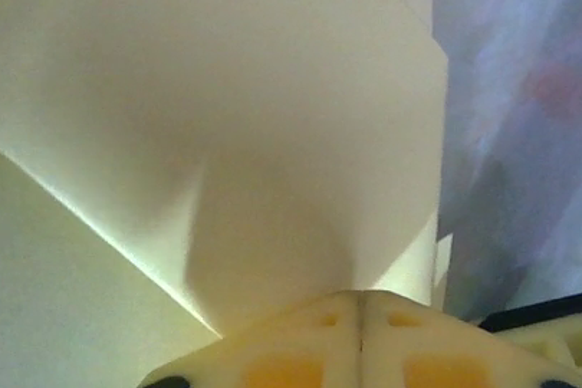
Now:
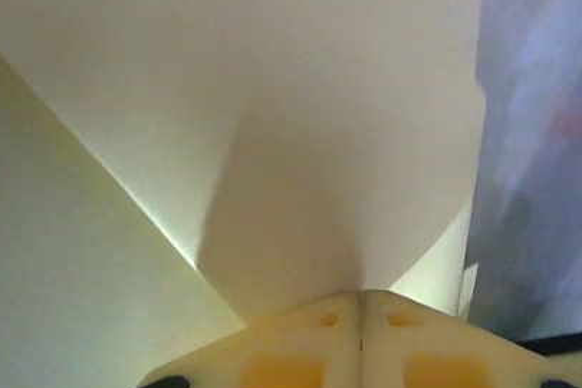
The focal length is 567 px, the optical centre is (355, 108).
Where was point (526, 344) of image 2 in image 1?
[511, 314]
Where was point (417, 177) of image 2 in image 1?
[377, 145]
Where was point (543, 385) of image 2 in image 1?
on the gripper
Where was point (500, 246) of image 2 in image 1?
[475, 214]
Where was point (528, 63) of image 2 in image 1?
[490, 20]
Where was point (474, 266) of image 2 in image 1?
[449, 238]
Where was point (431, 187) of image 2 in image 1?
[394, 155]
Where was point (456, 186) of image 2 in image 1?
[421, 153]
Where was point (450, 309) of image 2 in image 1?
[426, 282]
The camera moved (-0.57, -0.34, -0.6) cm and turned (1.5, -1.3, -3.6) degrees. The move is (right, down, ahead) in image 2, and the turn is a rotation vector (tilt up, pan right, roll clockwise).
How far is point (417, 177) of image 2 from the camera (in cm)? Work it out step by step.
Same point in image 1: (377, 145)
Lens distortion: small
Corrected for the turn = (377, 145) rotated by (-1.5, 1.3, 3.6) degrees = (387, 162)
Shift in x = 387 - 417 = -30 px
Pixels from centre = 387 - 355 = 32 px
Depth = (focal length * move right - pixels from centre * move ahead) / shift = (567 * (-0.57) - 32 * (-0.6)) / (-30) = (-323.19 - (-19.2)) / (-30) = -303.99 / (-30) = 10.1 cm
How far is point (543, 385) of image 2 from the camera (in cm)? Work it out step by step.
Same point in image 1: it moves with the camera, so can't triangulate
Estimated depth: about 6.2 cm
